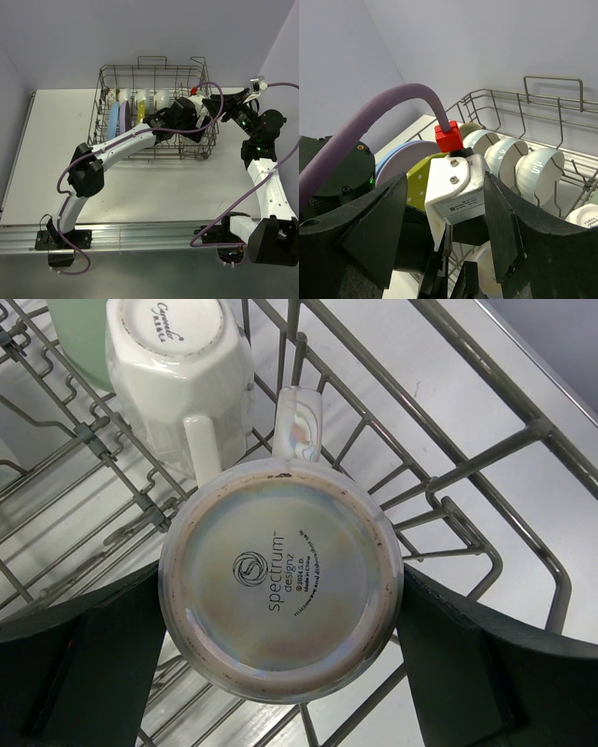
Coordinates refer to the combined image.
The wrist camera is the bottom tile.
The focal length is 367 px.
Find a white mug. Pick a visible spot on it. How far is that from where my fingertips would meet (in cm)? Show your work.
Where the fingertips would meet: pixel (283, 569), depth ~ 14.9 cm
White mug: pixel (178, 379), depth ~ 17.4 cm
Ahead = object depth - fingertip depth = 17.4 - 14.9 = 2.5 cm
Right of the fingertips ~ -5.1 cm
Down from the fingertips ~ -8.8 cm
Total distance = sqrt(ahead**2 + right**2 + down**2) = sqrt(2.5**2 + (-5.1)**2 + (-8.8)**2) = 10.5 cm
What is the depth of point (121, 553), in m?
0.30
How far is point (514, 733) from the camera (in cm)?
6.7
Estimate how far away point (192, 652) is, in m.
0.12
